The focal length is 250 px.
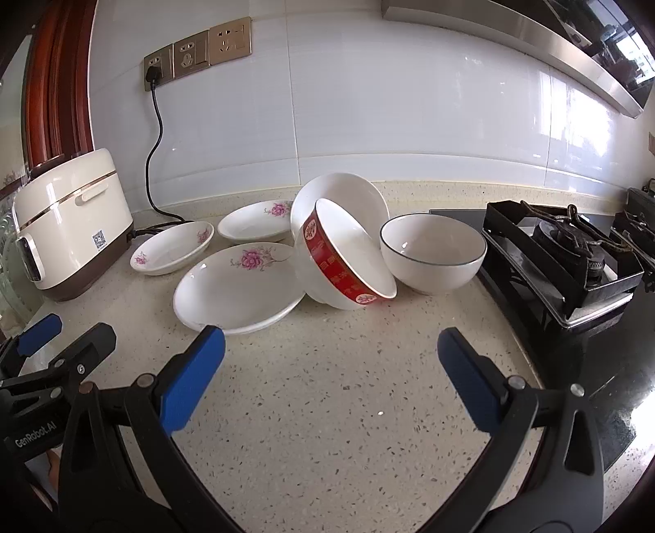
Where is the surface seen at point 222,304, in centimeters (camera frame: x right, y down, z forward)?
(-11.5, 4.8, 24.4)

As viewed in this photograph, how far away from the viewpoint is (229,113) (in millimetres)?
391

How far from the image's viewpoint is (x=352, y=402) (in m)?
0.15

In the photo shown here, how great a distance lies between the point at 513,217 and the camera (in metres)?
0.29

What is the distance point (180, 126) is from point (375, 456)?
22.92 inches

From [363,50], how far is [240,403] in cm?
52.6

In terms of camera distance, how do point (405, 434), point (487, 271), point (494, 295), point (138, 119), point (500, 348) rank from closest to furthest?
1. point (405, 434)
2. point (500, 348)
3. point (494, 295)
4. point (487, 271)
5. point (138, 119)

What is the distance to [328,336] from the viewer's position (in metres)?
0.21

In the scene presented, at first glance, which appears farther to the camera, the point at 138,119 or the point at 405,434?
the point at 138,119

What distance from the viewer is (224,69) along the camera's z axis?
0.34 meters

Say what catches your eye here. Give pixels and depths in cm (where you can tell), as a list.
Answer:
- black gas hob (573,254)
- cream rice cooker (68,222)
- red-banded bowl (348,258)
- plain white bowl (339,197)
- dark-rimmed white bowl (432,251): 27.0 cm

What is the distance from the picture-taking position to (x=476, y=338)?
190 mm

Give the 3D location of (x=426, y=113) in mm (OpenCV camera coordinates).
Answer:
(180, -276, 399)

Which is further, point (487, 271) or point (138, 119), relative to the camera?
point (138, 119)

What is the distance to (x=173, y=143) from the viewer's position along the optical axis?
409 mm

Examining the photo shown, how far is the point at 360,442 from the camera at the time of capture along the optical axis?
0.419 ft

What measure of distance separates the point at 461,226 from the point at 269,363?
0.24 m

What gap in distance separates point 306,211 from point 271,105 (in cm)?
25.4
